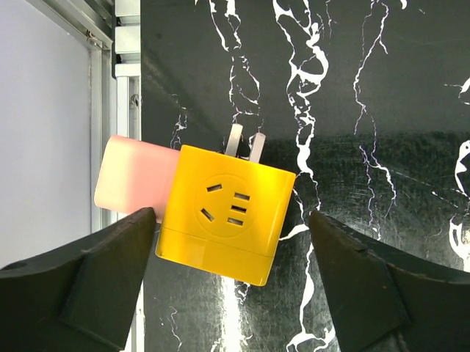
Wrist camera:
> If the pale pink plug is struck on the side facing away from the yellow socket block at pixel (229, 201), which way does it get knocked from the camera's view, left or right?
right
> If the gripper sweeps from the far right of the camera view to the far left, does it pass the pale pink plug before or after passing its current position?
after
